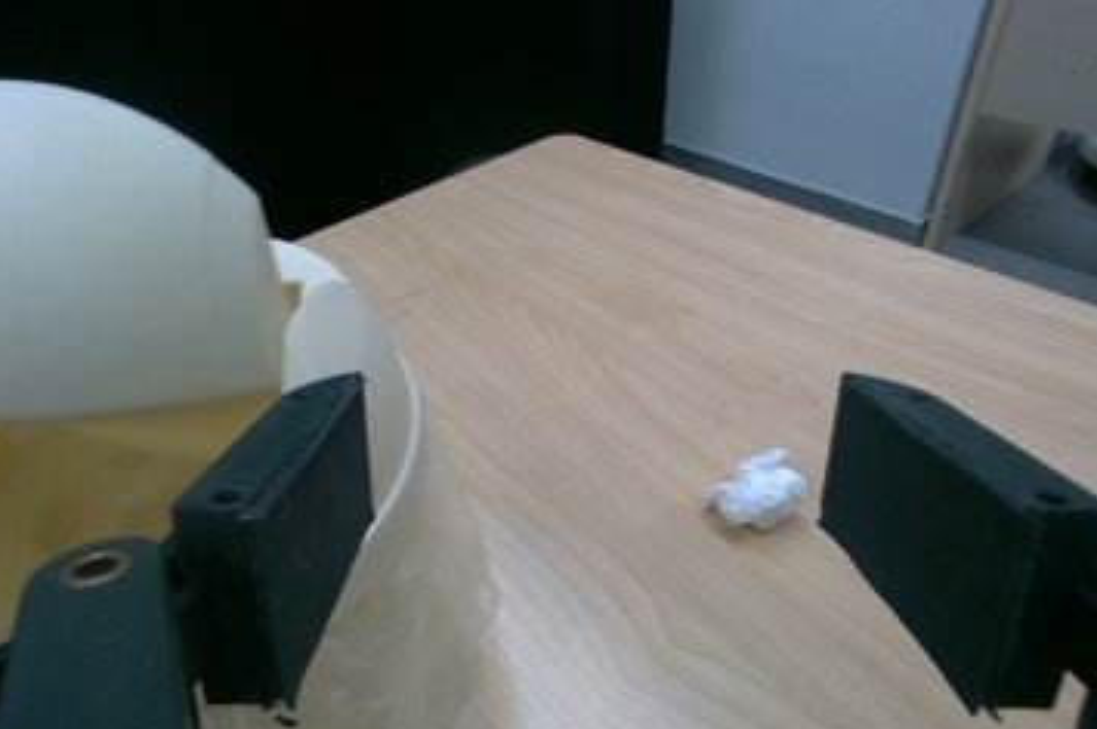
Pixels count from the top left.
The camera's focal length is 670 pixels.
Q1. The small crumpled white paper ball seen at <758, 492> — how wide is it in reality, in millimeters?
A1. approx. 36 millimeters

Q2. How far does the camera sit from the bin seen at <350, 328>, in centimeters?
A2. approx. 16.8 centimeters

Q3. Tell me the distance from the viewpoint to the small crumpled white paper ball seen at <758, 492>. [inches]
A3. approx. 11.5 inches

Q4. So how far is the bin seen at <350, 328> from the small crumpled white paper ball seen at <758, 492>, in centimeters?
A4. approx. 19.8 centimeters

